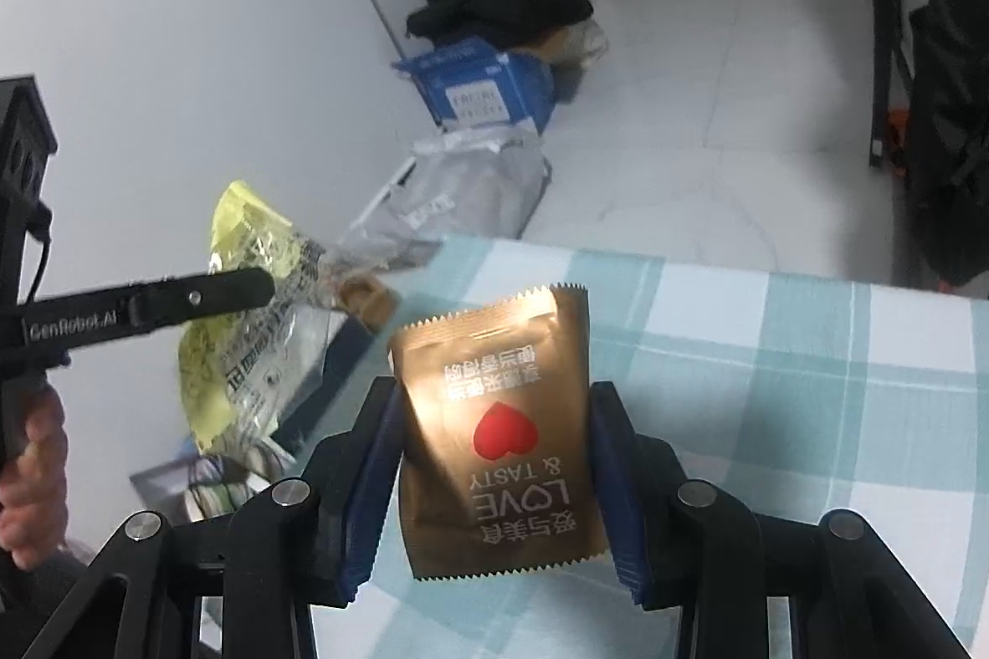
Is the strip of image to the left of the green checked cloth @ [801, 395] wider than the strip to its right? yes
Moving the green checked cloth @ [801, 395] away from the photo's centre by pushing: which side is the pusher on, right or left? left
